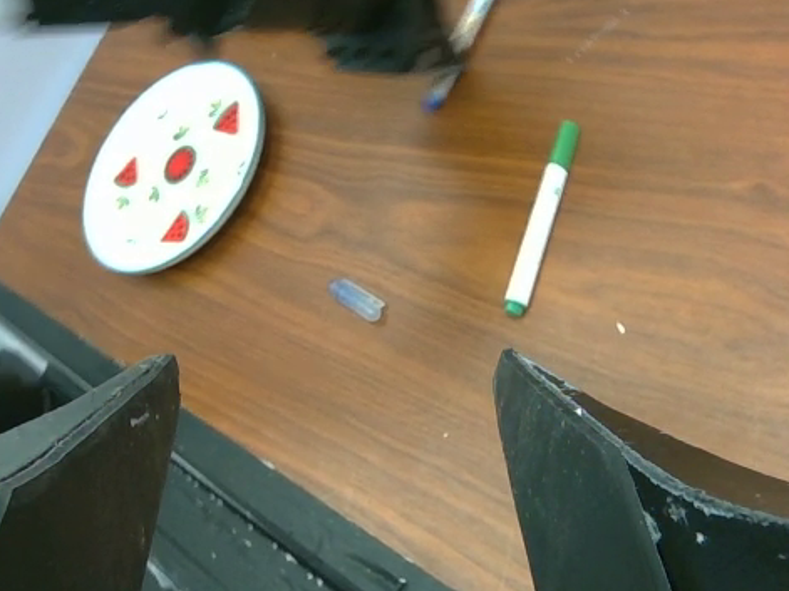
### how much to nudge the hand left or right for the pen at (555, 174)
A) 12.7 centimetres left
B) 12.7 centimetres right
B

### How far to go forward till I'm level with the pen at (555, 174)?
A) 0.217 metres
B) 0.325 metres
A

